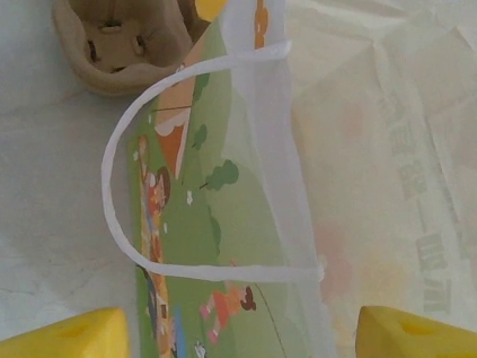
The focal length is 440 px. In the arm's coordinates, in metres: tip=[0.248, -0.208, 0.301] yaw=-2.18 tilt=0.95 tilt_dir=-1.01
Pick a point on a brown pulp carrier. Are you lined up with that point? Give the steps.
Brown pulp carrier: pixel (104, 5)
Where the gripper would land, going straight down: (59, 343)
Gap right in the picture ≈ -0.007 m (as if seen from straight overhead; perspective puts the point's pixel right of the landing spot)
Gap up in the picture ≈ 0.270 m
Picture right, in the arm's axes = (cos(yaw), sin(yaw)) = (cos(-2.18), sin(-2.18)) = (-0.572, -0.820)
Picture up, in the arm's axes = (-sin(yaw), cos(yaw)) = (0.820, -0.572)
Move = gap right * picture right + gap up * picture up = -0.007 * (-0.572, -0.820) + 0.270 * (0.820, -0.572) = (0.225, -0.149) m
Goal = tip + move = (0.248, -0.208) + (0.225, -0.149) = (0.473, -0.357) m
Distance to move = sqrt(0.225^2 + (-0.149)^2) = 0.270 m
Lined up (within 0.02 m)? 0.270 >= 0.02, so no
